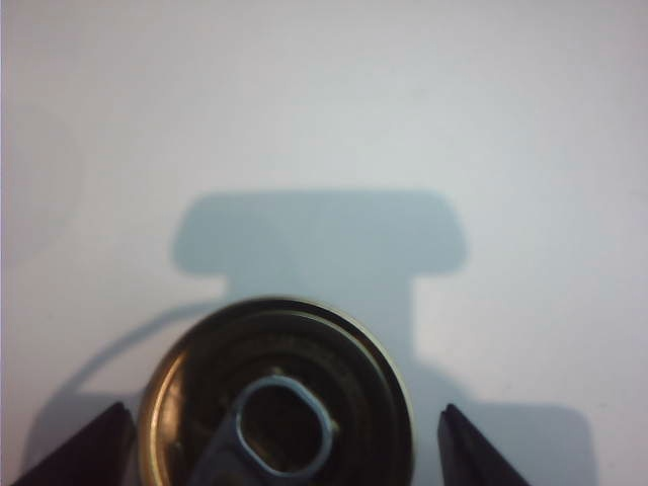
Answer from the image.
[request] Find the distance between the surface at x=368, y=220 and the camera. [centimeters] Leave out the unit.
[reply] 13.2
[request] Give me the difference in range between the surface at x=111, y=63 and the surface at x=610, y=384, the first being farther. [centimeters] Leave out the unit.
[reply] 2.8
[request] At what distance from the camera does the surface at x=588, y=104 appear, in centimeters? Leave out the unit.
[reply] 13.4
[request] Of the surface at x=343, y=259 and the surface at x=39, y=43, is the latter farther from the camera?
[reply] Yep
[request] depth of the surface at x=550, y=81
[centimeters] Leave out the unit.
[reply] 13.6
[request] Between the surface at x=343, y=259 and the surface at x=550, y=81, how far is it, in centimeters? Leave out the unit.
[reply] 8.0
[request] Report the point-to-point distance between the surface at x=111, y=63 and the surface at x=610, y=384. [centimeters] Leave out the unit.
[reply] 17.2
